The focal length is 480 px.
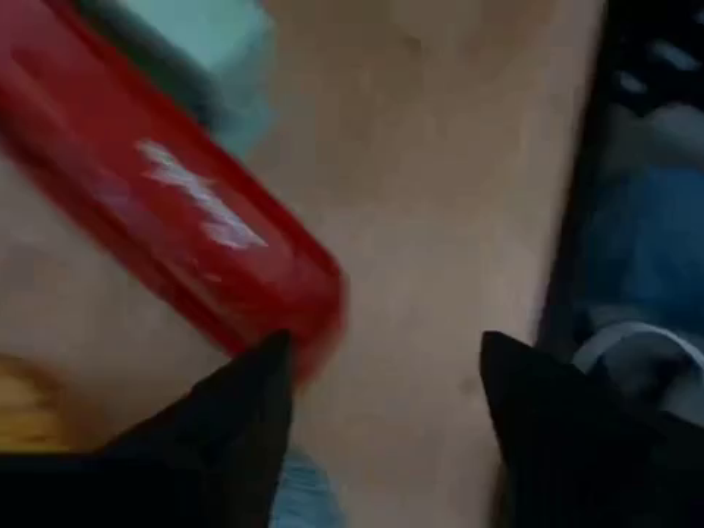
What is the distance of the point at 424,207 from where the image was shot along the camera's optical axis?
217mm

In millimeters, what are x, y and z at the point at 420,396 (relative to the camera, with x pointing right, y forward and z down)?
(29, 200, 56)

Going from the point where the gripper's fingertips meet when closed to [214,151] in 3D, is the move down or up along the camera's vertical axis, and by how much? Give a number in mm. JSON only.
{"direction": "up", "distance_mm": 51}

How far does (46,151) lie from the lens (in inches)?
4.82

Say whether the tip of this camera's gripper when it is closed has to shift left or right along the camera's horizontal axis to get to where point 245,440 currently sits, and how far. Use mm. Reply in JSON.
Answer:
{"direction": "left", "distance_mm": 23}

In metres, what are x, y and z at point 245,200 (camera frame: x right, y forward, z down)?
(-0.028, 0.126, -0.017)

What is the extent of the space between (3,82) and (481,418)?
20.6cm

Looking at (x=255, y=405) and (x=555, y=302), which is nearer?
(x=255, y=405)

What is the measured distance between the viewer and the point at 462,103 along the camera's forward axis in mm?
235

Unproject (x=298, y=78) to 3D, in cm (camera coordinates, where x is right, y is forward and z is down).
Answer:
(-2.3, 20.6, -8.1)

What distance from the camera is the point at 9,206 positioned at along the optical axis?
0.520 ft

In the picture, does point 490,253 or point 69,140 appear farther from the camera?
point 490,253

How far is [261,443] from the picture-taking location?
0.08 meters

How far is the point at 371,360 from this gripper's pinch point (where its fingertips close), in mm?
88

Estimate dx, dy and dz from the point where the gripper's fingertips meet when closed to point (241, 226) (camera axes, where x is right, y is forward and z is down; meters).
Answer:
(-0.037, 0.015, -0.030)

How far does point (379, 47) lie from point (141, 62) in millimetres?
117

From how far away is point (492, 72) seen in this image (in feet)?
0.81

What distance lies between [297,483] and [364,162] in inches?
5.23

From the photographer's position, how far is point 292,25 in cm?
20.9

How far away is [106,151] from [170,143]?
0.02 metres

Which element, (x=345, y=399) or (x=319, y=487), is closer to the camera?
(x=319, y=487)

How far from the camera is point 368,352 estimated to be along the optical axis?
195 millimetres

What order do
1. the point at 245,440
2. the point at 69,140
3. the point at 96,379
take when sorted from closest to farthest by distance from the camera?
the point at 245,440
the point at 69,140
the point at 96,379

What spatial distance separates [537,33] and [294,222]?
21.2 cm

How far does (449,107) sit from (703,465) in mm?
206

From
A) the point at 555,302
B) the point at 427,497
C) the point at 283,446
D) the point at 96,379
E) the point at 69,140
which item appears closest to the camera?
the point at 283,446

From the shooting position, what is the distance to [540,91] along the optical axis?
25.6 cm
